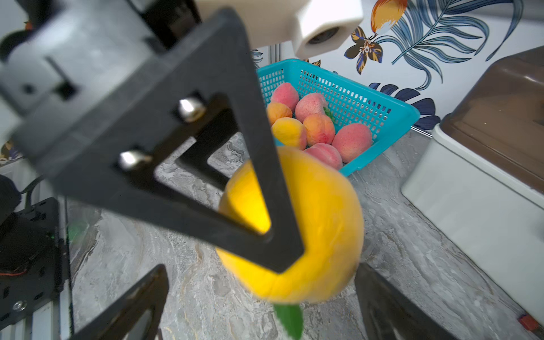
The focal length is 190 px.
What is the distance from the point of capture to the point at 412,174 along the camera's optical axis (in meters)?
0.316

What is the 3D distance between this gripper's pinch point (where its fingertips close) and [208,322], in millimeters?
211

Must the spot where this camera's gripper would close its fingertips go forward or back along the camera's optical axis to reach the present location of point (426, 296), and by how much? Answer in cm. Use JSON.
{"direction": "forward", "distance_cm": 15.5}

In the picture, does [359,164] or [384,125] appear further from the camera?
[384,125]

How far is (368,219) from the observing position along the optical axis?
32.3 cm

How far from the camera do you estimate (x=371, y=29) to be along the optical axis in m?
0.493

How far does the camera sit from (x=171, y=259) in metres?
0.294

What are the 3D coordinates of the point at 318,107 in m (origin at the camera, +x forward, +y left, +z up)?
(0.431, -0.125, 0.124)

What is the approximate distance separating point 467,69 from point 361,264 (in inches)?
20.69

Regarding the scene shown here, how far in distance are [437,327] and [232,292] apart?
0.831ft

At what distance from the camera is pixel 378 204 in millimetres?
342

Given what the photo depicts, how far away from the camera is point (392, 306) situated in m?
0.071

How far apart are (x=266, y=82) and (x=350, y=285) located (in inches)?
18.11

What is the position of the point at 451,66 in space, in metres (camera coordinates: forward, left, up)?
(0.405, -0.401, 0.199)

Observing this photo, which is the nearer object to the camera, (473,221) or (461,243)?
(473,221)

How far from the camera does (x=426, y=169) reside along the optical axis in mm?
286

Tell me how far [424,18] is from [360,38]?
14.5cm

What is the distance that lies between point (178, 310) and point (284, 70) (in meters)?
0.541

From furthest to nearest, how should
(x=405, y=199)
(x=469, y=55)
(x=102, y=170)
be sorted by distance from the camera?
(x=469, y=55) > (x=405, y=199) > (x=102, y=170)

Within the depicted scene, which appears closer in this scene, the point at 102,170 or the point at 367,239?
the point at 102,170

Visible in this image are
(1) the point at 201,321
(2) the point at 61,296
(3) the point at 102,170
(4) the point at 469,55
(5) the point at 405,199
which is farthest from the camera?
(4) the point at 469,55

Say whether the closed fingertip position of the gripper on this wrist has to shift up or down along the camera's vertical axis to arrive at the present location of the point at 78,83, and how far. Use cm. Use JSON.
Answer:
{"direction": "up", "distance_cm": 7.0}

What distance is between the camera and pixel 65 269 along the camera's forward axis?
29.1 centimetres

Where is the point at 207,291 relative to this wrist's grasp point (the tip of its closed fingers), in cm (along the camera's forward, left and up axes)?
(16.9, 7.8, -11.2)

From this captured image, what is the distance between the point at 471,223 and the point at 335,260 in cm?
29.9

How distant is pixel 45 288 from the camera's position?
264 millimetres

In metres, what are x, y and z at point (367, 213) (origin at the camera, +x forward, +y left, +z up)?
(0.332, -0.182, -0.076)
